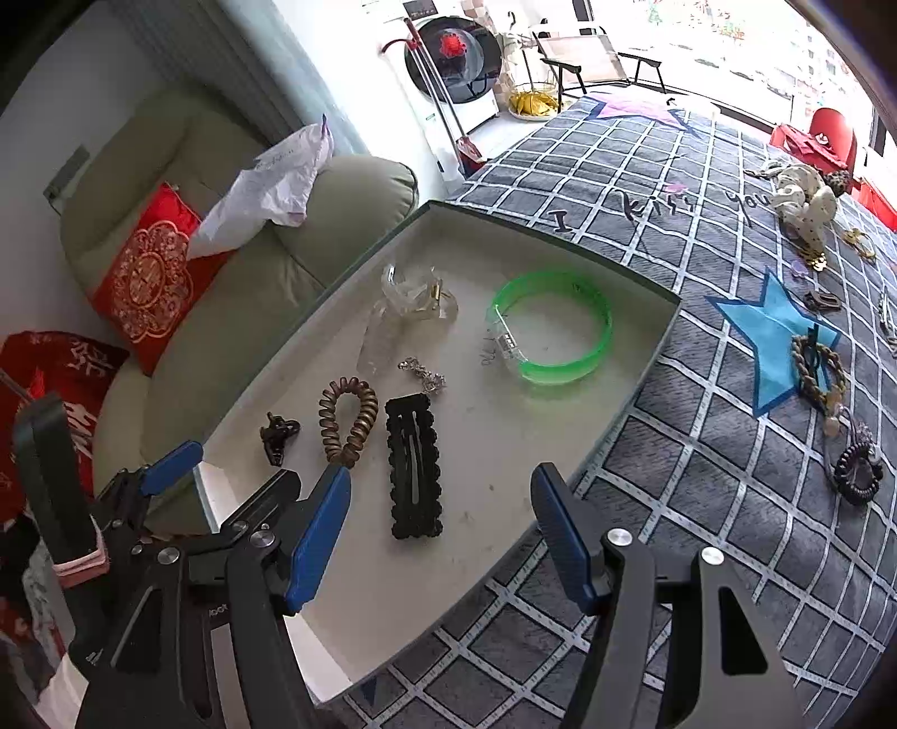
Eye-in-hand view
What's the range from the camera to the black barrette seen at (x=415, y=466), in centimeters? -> around 18.4 cm
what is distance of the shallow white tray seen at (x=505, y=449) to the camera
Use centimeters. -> around 18.0 cm
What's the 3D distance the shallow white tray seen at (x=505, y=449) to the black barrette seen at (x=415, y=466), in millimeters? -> around 49 mm
